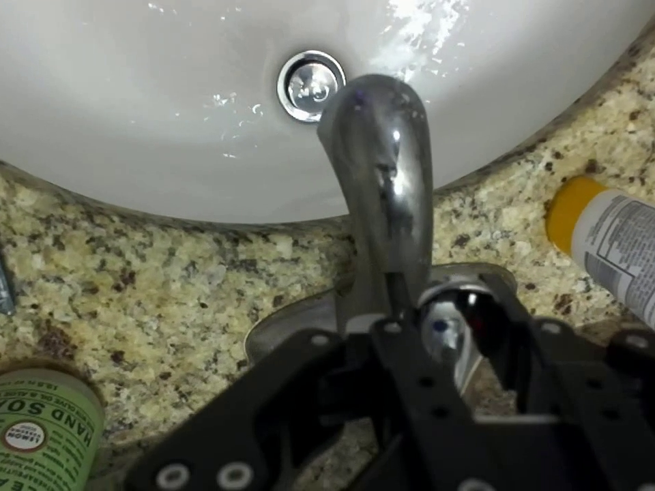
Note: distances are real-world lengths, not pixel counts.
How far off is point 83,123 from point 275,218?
10.2 cm
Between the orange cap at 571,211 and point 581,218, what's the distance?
1.0 cm
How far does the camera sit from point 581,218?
24.9 cm
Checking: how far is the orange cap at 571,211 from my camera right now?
25.7 cm
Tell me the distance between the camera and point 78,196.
25.0 cm
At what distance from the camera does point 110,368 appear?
27.9 cm
